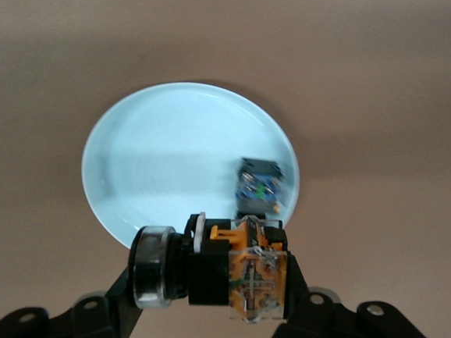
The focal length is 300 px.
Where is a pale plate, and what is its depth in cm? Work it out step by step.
Location: (164, 152)
Edge pixels: (82, 174), (290, 144)
Size in the image = √((290 − 82)² + (174 − 144)²) = 210 px
Real size ≈ 17.7 cm
Distance from the camera = focal length × real size ÷ size in the image = 300 × 17.7 ÷ 210 = 25.3 cm
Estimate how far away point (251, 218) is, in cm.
13.5
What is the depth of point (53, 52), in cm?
22.8
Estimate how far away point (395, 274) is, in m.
0.339
